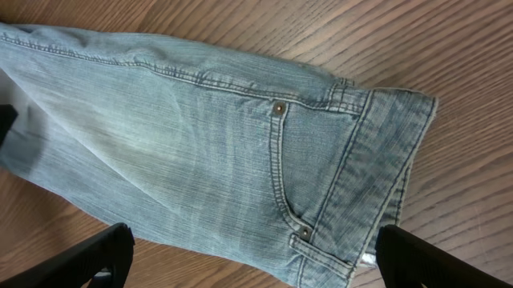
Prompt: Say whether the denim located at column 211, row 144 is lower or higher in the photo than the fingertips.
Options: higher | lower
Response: higher

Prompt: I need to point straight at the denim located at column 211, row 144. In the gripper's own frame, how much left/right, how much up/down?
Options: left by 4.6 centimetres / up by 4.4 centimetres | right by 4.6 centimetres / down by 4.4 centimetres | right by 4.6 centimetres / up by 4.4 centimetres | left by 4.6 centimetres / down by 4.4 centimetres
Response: left by 4.6 centimetres / down by 4.4 centimetres

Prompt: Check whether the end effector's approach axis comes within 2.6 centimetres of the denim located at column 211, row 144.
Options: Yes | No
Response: No

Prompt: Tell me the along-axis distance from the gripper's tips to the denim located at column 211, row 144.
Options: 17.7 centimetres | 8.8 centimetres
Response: 17.7 centimetres

